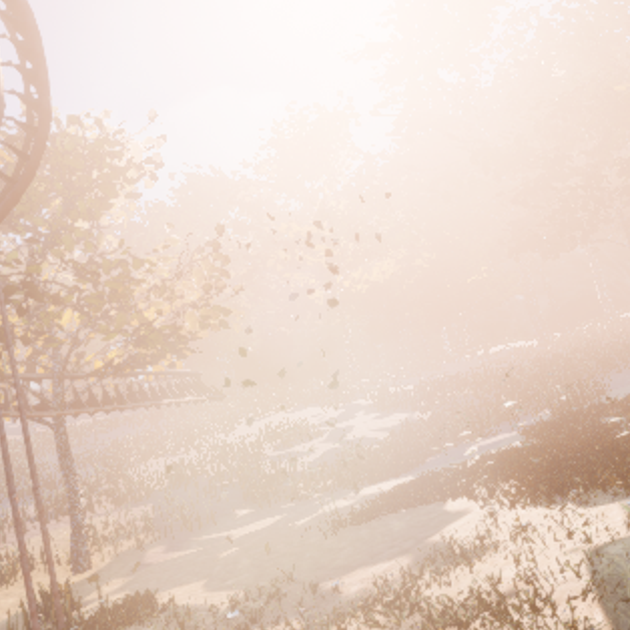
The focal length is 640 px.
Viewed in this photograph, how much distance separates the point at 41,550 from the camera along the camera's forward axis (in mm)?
29479

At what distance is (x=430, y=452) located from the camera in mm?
33672

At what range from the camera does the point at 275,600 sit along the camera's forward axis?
1589 centimetres

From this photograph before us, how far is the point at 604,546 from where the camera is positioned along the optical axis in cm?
1054

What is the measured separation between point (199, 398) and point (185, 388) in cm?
185

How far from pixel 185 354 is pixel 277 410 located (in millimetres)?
26493

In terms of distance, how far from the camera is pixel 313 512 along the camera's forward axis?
2590 cm

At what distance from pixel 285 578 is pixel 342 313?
44.5 m

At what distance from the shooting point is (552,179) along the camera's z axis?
5200 cm

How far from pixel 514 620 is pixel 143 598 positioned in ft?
34.4

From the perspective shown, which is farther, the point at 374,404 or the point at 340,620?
the point at 374,404

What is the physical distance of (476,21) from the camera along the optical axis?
60099 millimetres

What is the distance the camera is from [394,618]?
12.0m

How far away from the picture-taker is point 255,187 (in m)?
60.5

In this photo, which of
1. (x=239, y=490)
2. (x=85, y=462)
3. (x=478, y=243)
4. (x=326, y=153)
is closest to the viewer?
(x=239, y=490)

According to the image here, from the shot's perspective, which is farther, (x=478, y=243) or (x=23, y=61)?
(x=478, y=243)

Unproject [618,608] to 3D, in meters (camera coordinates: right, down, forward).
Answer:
(4.33, 4.12, 9.95)

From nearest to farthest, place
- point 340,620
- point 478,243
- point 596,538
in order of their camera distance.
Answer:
point 596,538, point 340,620, point 478,243

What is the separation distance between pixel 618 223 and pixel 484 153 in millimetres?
13452

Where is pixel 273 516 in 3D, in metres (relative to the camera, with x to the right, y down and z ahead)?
(-1.83, 8.43, 28.69)

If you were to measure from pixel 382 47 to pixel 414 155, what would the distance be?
39.9ft

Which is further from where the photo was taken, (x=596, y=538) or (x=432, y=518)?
(x=432, y=518)

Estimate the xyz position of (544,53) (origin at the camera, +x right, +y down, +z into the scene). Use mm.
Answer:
(22123, -25498, 60277)
